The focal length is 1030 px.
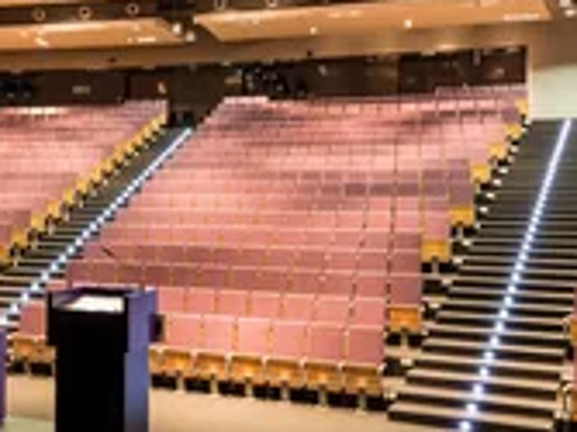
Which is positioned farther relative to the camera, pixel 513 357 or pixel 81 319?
pixel 513 357

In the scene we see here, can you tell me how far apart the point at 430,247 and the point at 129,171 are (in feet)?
15.1

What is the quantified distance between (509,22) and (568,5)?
96.3 inches

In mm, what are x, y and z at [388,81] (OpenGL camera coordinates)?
(1415, 2046, -16388)

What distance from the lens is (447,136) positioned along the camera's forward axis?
451 inches

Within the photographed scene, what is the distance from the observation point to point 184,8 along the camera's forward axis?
44.4 ft

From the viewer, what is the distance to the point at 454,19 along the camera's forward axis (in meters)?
14.6

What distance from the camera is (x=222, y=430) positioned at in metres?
5.64

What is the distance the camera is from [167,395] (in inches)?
256

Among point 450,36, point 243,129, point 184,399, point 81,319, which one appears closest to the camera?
point 81,319

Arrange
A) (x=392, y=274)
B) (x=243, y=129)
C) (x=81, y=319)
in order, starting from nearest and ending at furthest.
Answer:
1. (x=81, y=319)
2. (x=392, y=274)
3. (x=243, y=129)

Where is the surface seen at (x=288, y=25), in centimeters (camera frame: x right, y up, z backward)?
(-6, 268, -1492)

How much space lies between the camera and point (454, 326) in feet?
24.2

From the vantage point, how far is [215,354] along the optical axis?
6599 millimetres

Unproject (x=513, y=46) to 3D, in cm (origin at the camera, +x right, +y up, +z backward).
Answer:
(297, 235, -1535)

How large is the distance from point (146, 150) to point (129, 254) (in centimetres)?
496

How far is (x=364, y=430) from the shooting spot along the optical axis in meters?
5.90

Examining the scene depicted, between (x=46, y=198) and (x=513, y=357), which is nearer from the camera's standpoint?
(x=513, y=357)

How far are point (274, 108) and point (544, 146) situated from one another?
3.44 meters

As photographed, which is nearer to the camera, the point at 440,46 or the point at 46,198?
the point at 46,198

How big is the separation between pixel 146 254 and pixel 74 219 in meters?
2.17

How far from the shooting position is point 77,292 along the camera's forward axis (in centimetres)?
455

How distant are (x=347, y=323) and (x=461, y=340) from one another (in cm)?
81
